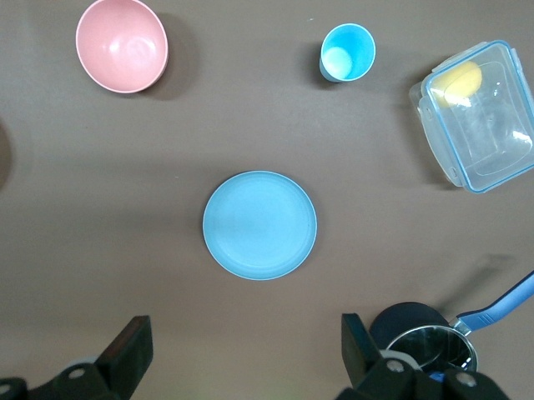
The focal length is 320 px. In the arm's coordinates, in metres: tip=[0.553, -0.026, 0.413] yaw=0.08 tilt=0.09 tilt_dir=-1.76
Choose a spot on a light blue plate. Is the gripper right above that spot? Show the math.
Light blue plate: at (260, 220)
Where the gripper would land: (265, 188)
Gap right in the picture: about -0.011 m
Gap up in the picture: about -0.059 m
Picture right, in the arm's axes = (cos(yaw), sin(yaw)) = (cos(0.08), sin(0.08)) = (0.997, 0.080)
Picture up, in the arm's axes = (-sin(yaw), cos(yaw)) = (-0.080, 0.997)
Move = gap right * picture right + gap up * picture up = -0.011 * (0.997, 0.080) + (-0.059) * (-0.080, 0.997) = (-0.006, -0.060) m
Goal = tip + move = (0.553, -0.026) + (-0.006, -0.060) = (0.547, -0.086) m
Length of the move = sqrt((-0.006)^2 + (-0.060)^2) = 0.060 m
Lined up (within 0.02 m)? 0.060 >= 0.02, so no
